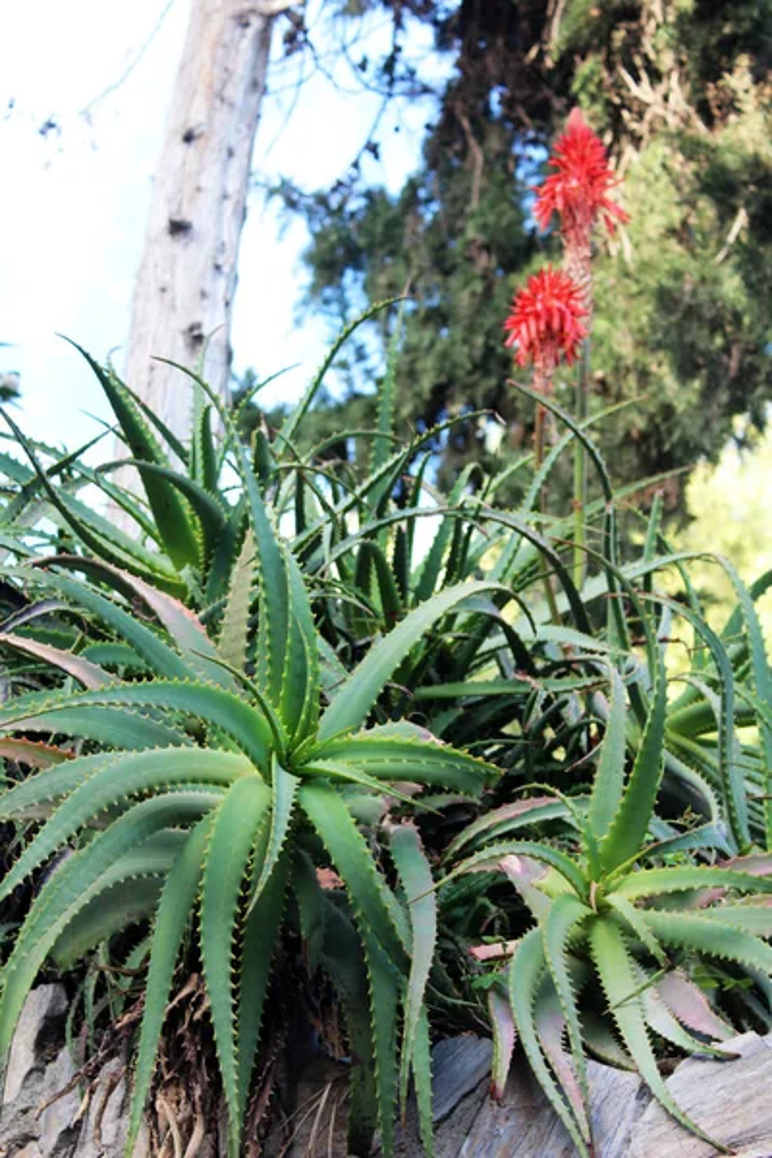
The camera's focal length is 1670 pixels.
**The orange-red inflorescence at <578, 184> length? Answer in a sentence.**
That's around 0.20m.

**What's the depth of the tall flower stem at <579, 469> in this frame? Tell me briefly.**
Maybe 2.40m.

**How far back from the lens is the orange-red inflorescence at <578, 184>? Tell me briefly.**
2.49m from the camera.

**What's the grasp width for the orange-red inflorescence at <578, 184>? Tell me briefly.**
0.11m wide.

**The tall flower stem at <579, 469> less wide than 0.04m? True or false?**
True

